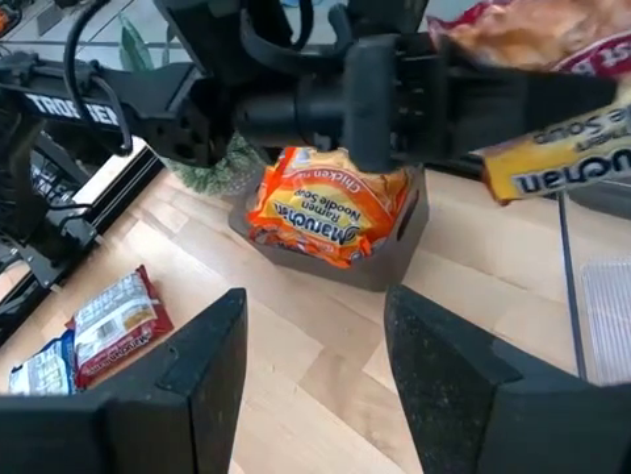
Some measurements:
the small bin at 388,263 side relative to gripper (left/right):
right
measured depth of the small bin at 388,263 (inches):
16.1
